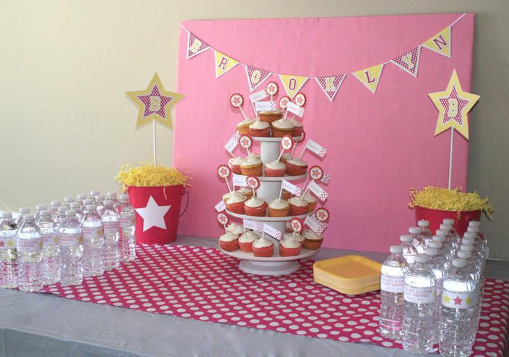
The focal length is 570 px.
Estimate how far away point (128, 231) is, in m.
2.46
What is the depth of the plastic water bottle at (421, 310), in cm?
156.6
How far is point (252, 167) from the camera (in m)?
2.22
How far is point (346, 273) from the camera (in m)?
2.15
